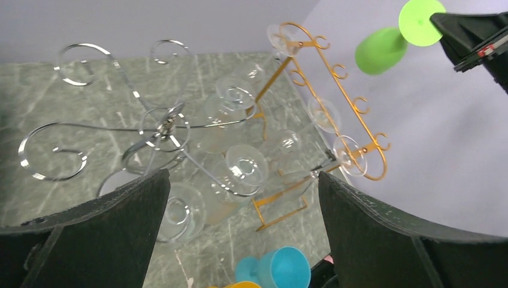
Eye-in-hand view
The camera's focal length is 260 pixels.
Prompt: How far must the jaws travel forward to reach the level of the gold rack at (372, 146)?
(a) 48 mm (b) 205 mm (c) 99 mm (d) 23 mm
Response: (b) 205 mm

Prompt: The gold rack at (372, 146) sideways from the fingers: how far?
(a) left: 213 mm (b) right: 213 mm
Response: (b) right: 213 mm

